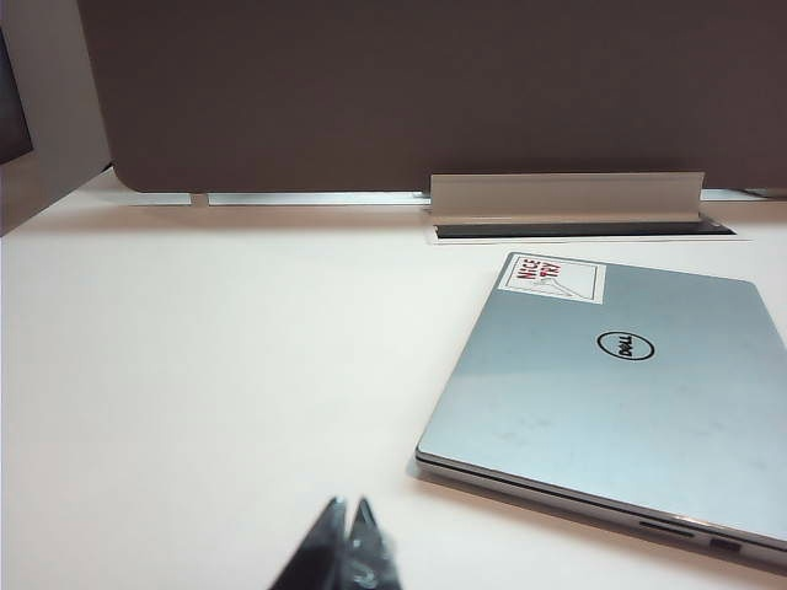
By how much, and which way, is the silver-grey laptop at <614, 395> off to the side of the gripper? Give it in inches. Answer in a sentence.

Compared with the fingertips, the silver-grey laptop at <614, 395> sits off to the side by 5.7 in to the right.

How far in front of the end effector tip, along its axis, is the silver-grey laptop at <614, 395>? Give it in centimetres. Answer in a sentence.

Along the gripper's pointing direction, the silver-grey laptop at <614, 395> lies ahead of the fingertips by 22.8 cm.

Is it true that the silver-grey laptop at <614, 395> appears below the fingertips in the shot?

No.

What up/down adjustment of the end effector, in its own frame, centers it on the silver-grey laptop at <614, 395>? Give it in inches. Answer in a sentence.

The gripper's vertical error to the silver-grey laptop at <614, 395>, expressed in its own frame, is 6.2 in down.

